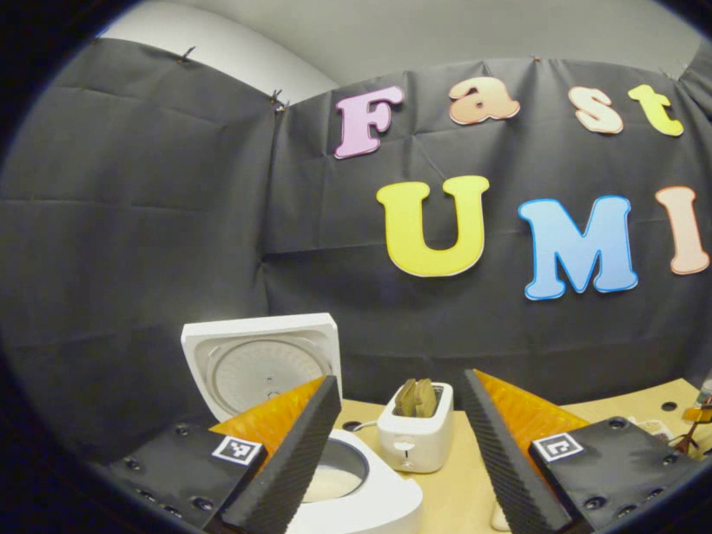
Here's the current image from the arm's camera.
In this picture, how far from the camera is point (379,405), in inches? 32.3
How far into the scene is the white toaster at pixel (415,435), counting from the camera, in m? 0.427
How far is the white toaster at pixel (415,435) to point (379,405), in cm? 42.7
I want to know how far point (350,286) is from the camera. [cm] 89.6
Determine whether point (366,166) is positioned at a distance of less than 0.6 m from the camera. No.
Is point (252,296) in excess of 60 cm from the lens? Yes.
